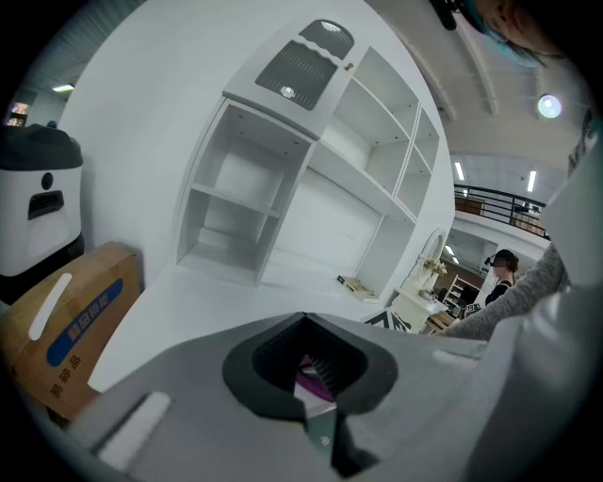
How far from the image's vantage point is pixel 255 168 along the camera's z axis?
540mm

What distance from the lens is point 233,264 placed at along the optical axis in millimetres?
508

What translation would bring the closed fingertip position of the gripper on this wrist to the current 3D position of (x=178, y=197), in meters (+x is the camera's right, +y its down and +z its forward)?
(-0.333, -0.172, 0.179)

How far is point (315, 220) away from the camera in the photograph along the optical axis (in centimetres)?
72.7

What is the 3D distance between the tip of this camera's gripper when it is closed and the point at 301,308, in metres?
0.39

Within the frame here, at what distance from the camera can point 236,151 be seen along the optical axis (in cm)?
49.0

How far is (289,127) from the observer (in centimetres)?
32.9

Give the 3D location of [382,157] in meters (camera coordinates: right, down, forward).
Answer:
(0.411, -0.441, 0.613)

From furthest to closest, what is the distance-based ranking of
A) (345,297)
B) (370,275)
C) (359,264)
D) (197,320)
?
(359,264)
(370,275)
(345,297)
(197,320)

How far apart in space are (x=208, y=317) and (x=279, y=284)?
11.11 inches

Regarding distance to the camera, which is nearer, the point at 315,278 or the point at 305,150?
the point at 305,150

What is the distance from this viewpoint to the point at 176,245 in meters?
0.32

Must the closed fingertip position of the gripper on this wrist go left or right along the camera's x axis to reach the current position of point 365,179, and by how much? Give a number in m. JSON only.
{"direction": "right", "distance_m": 0.224}

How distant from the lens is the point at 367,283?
85.5cm

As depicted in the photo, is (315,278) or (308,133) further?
(315,278)

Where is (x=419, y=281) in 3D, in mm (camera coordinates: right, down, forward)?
(1420, 483, 1418)

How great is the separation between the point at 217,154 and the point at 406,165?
76.8 centimetres

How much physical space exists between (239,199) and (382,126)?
2.285ft

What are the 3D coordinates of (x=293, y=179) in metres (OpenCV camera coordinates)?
(-0.031, -0.192, 0.407)

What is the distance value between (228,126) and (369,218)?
86.6cm

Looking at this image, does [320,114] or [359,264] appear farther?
[359,264]

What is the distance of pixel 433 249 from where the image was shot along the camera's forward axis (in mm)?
1550

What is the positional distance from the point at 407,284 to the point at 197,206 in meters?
1.82

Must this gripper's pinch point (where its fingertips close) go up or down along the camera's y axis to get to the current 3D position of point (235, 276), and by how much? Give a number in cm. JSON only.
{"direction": "down", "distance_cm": 6.0}

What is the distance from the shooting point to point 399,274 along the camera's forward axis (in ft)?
4.12

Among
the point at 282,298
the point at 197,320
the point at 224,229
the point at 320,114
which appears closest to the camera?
the point at 197,320

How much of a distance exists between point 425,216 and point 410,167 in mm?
747
